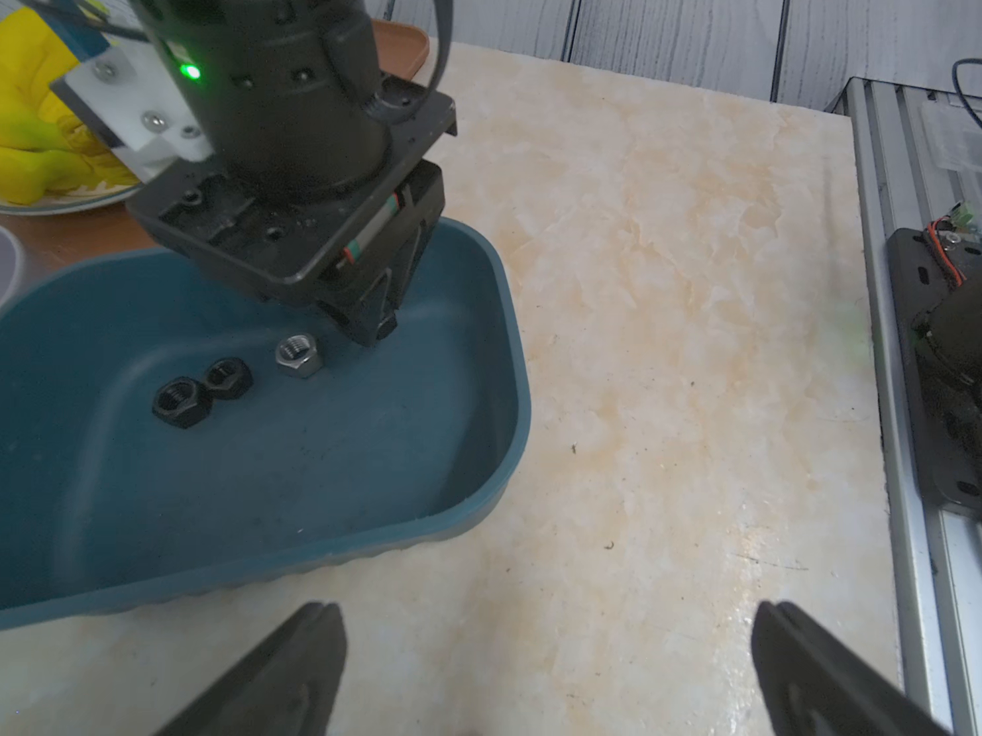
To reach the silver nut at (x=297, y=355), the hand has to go left.
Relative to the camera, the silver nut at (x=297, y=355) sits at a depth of 259 millimetres.
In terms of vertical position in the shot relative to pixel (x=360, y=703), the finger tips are further up.
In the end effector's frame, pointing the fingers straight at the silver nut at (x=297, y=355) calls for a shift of 137 millimetres left and 27 millimetres down.
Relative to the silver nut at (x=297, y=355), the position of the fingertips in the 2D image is lower.
